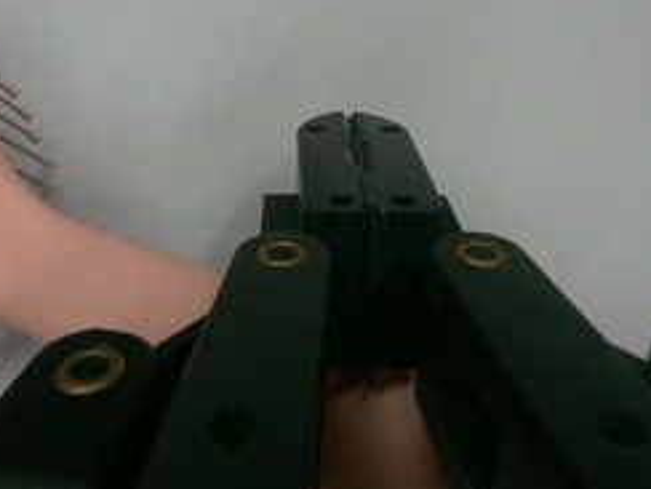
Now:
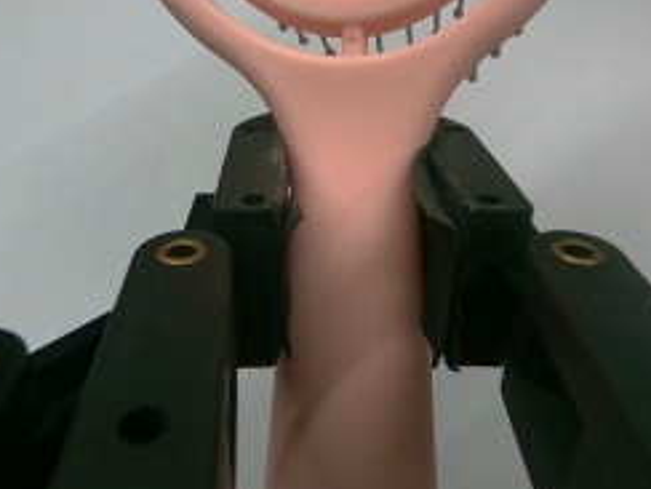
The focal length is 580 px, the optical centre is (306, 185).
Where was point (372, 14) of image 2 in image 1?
moved
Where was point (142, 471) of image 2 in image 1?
on the gripper
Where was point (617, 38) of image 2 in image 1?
out of view
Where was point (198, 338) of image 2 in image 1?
on the gripper
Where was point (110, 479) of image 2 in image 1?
on the gripper
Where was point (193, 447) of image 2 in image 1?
on the gripper
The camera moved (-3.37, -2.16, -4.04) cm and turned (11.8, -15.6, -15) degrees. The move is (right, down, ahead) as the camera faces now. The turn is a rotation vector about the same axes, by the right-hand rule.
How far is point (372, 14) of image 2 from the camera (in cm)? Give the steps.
Match in image 1: it moved, so can't triangulate
Estimated depth: about 8.6 cm
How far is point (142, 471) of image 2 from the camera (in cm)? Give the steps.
Match in image 1: it moves with the camera, so can't triangulate
Estimated depth: about 4.4 cm
